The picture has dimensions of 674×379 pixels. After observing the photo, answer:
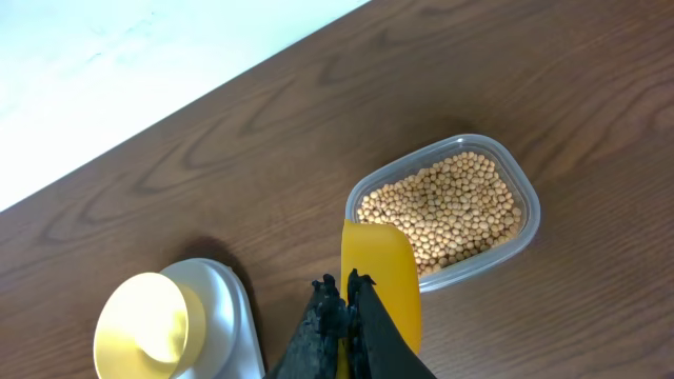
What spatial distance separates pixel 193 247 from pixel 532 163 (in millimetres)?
424

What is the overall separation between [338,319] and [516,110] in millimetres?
389

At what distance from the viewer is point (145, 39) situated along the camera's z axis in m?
0.441

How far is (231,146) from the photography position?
0.496 m

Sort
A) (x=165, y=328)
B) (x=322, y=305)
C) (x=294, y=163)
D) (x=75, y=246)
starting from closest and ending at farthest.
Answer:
1. (x=322, y=305)
2. (x=165, y=328)
3. (x=294, y=163)
4. (x=75, y=246)

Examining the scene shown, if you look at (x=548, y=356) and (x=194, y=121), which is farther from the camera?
(x=194, y=121)

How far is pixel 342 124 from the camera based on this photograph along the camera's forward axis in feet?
1.481

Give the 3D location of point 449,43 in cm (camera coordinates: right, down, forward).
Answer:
(15.2, -18.9, 44.7)

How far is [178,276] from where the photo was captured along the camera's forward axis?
40.1cm

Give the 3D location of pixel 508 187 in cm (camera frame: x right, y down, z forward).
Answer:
(15.7, 0.0, 30.6)

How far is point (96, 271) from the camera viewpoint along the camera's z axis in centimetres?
49.7

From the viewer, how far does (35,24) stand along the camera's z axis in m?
0.383

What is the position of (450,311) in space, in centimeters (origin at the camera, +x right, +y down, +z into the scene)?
(11.6, 12.3, 33.8)

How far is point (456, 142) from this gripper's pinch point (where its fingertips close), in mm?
268

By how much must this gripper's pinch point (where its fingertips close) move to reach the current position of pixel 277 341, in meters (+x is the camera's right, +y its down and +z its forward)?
(-0.062, 0.137, 0.285)

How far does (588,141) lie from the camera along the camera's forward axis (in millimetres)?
351

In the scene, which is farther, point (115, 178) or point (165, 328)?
point (115, 178)

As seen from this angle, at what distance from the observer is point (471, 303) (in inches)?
13.15

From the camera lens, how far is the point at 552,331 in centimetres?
30.6

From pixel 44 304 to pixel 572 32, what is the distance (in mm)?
805

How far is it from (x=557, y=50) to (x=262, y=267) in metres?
0.434

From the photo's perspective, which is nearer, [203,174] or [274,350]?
[274,350]

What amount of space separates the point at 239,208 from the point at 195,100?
0.220 m

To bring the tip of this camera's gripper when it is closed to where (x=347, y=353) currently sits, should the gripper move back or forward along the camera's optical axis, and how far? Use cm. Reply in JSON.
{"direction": "back", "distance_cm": 2.9}

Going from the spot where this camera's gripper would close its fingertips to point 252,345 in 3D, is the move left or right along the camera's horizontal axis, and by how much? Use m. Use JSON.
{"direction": "left", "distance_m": 0.087}

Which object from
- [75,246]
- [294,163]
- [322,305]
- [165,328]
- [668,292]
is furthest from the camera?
[75,246]

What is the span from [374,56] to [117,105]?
38.8 cm
